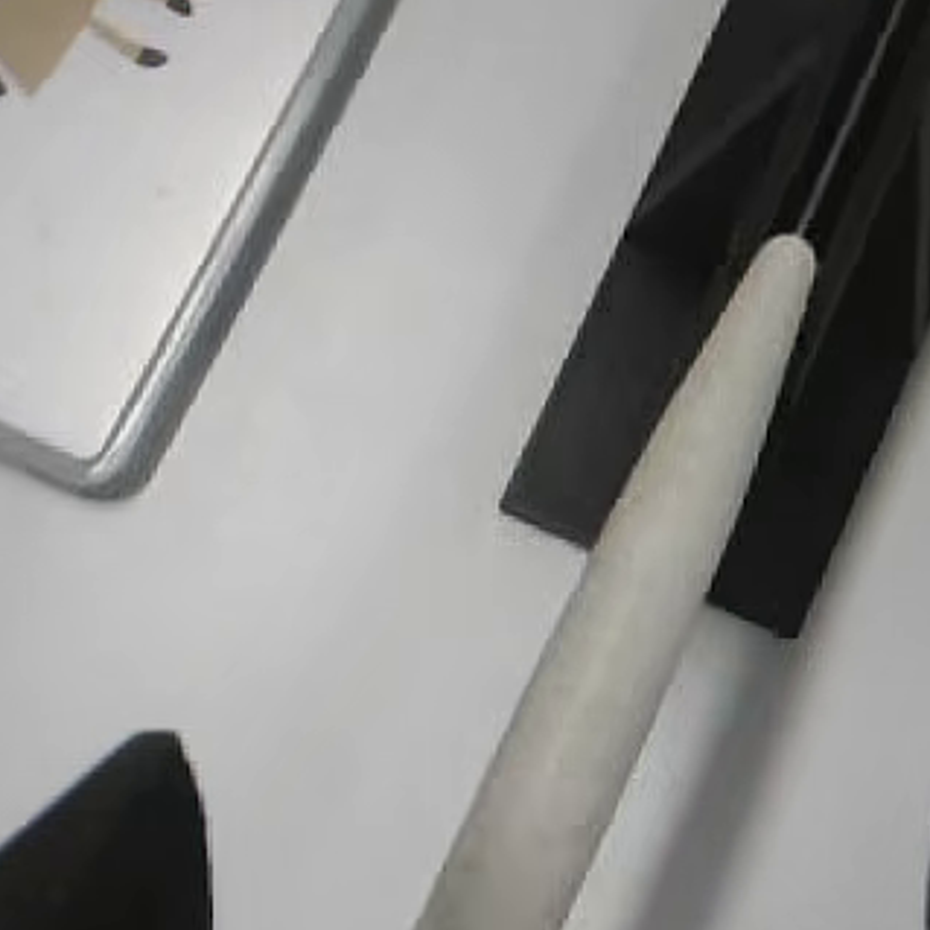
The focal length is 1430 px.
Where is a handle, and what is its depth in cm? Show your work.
Position in the image: (564, 765)
Endpoints: (563, 618), (674, 669)
Size in the image = √((674 − 563)² + (669 − 618)²) = 122 px
True size ≈ 1.8 cm
Depth = focal length × true size ÷ size in the image = 1430 × 1.8 ÷ 122 = 21.1 cm
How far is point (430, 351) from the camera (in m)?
0.354
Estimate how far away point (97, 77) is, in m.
0.353
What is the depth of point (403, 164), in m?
0.360
